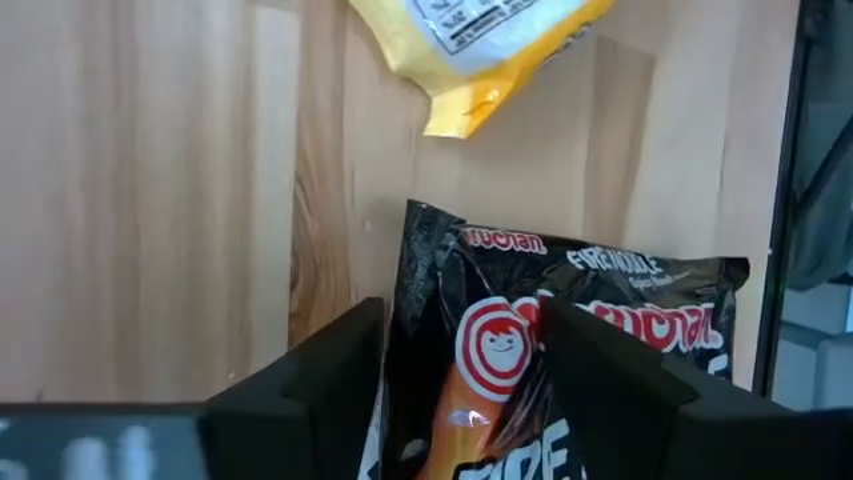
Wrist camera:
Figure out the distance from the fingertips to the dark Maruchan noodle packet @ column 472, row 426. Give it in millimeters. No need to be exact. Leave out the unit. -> 28
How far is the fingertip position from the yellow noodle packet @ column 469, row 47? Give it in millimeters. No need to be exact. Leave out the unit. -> 64
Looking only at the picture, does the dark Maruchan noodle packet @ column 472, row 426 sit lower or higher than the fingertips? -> lower
